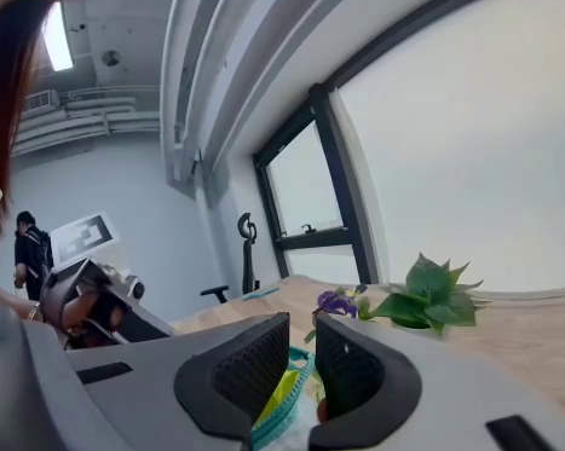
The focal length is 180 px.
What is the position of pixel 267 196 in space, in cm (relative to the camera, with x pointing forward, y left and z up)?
(165.7, 13.4, 26.5)

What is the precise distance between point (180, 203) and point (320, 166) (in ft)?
6.191

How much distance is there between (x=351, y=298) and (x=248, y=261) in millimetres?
937

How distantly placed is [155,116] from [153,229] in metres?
1.393

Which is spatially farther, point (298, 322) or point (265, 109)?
point (265, 109)

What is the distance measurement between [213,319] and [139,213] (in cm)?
200.3

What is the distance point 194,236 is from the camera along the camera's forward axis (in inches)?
86.75

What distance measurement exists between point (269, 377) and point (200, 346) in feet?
0.147

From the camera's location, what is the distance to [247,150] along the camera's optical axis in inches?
62.40

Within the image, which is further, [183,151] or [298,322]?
[183,151]

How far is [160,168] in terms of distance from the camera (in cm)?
212.2

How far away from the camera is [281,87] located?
0.884m

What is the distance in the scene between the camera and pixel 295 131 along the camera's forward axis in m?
1.191

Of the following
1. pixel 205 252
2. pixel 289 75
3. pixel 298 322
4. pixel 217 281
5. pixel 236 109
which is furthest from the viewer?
pixel 205 252

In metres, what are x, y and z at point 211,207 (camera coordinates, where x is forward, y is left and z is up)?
(2.141, 0.862, 0.217)

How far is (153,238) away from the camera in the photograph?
1.968 meters

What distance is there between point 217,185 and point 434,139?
6.735 feet

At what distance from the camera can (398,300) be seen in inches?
8.66

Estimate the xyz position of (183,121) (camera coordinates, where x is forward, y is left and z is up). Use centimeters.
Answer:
(211.6, 134.5, 137.8)

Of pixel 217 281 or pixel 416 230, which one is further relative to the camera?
pixel 217 281

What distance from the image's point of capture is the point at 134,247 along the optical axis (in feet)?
6.068

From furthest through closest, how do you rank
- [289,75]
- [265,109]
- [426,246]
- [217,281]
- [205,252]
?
[205,252], [217,281], [265,109], [289,75], [426,246]

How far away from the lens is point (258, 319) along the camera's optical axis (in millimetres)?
103
